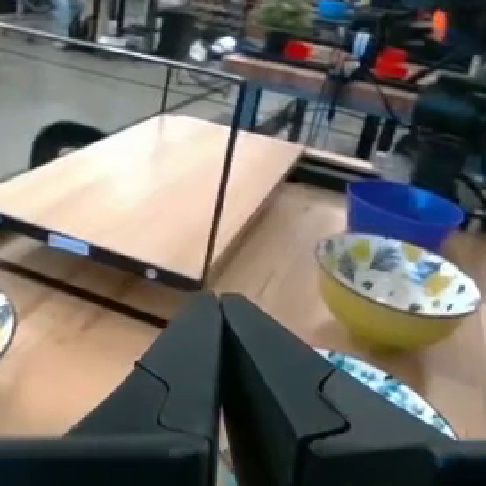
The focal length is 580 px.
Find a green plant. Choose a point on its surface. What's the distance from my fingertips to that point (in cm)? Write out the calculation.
Where the fingertips would meet: at (226, 325), depth: about 11.0 cm
Green plant: at (285, 15), depth: about 190.4 cm
Ahead = object depth - fingertip depth = 190.4 - 11.0 = 179.4 cm
Right of the fingertips: about 36.3 cm
Down from the fingertips: about -71.1 cm
Straight-line distance = sqrt(ahead^2 + right^2 + down^2) = sqrt(179.4^2 + 36.3^2 + (-71.1)^2) = 196.4 cm
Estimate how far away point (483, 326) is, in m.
0.484
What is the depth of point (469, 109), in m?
0.648
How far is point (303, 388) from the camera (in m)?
0.069
